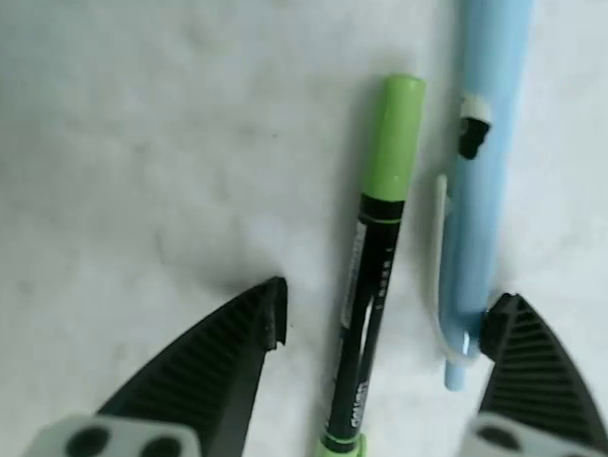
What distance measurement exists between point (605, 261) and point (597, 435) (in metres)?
0.072

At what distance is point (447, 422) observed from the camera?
0.159m

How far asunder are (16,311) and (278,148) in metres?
0.097

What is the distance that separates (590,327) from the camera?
13.9cm

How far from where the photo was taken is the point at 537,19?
4.25 inches

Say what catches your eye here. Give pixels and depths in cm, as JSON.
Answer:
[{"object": "light blue pen", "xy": [481, 172], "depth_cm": 11.7}]

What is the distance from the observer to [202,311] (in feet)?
0.460

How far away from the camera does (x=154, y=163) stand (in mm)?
122

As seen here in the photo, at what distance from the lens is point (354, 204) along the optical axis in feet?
0.415

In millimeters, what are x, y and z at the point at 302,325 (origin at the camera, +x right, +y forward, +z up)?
(-1, 143, -31)

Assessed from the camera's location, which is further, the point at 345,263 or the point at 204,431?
the point at 345,263

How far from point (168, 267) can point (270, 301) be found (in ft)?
0.116

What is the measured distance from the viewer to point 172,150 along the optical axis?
120mm

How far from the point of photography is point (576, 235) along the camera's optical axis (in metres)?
0.128

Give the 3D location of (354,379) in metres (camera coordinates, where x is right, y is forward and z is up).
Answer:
(0.016, 0.139, -0.047)

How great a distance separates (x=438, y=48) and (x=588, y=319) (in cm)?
9.5

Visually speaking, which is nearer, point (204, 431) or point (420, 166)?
point (204, 431)
